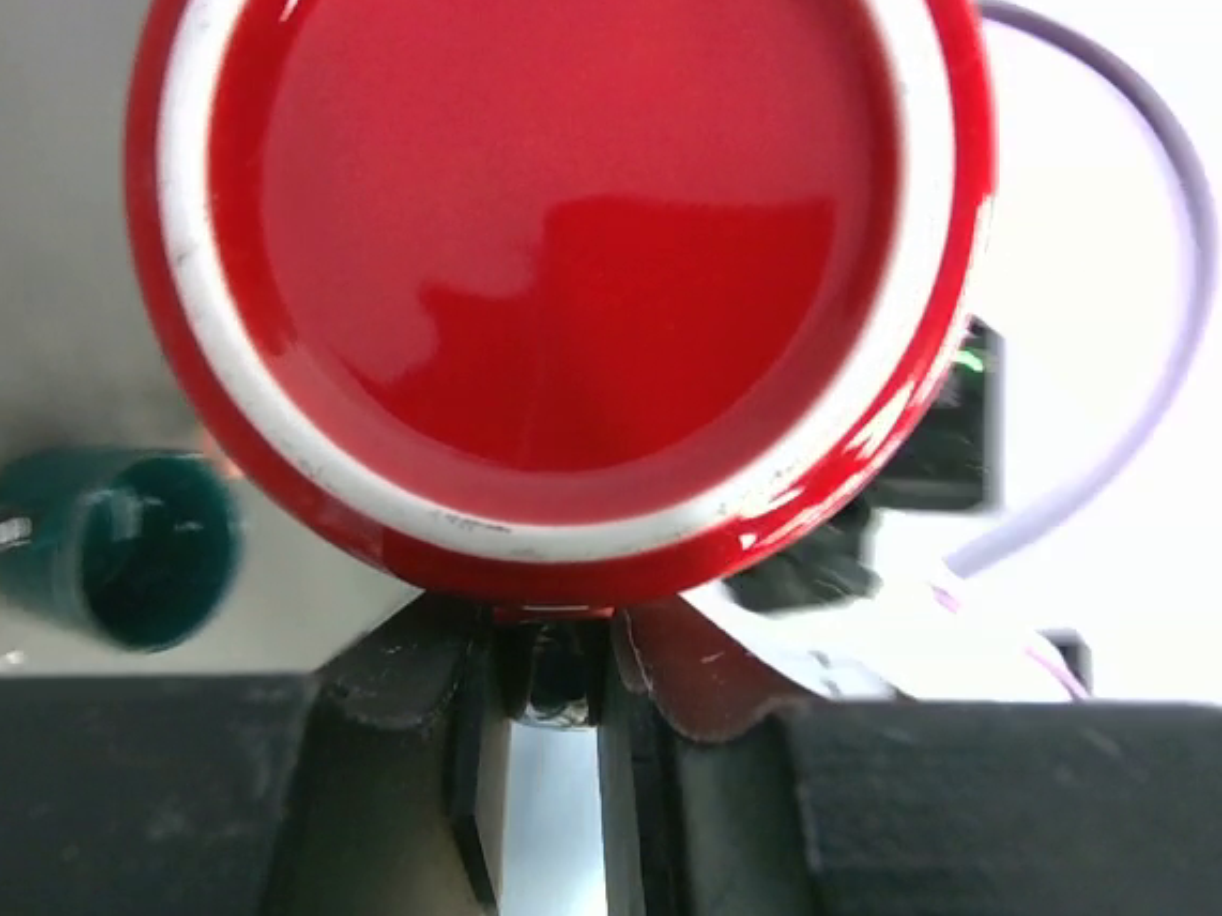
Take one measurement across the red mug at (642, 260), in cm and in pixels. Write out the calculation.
True span ≈ 9.1 cm
Edge pixels: (135, 260), (970, 260)
Span in the image = 970 - 135 = 835 px
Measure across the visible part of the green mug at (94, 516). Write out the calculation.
True span ≈ 8.0 cm
Edge pixels: (88, 633), (99, 447)
Span in the image = sqrt((99 - 88)^2 + (633 - 447)^2) = 186 px
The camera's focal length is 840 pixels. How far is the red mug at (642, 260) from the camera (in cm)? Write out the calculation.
Depth = focal length * true span / span in the image = 840 * 9.1 / 835 = 9.2 cm
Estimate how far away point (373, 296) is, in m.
0.10
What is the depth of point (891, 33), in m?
0.09
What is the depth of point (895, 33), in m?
0.09
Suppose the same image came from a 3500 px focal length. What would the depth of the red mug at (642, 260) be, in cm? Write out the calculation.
Depth = focal length * true span / span in the image = 3500 * 9.1 / 835 = 38.1 cm
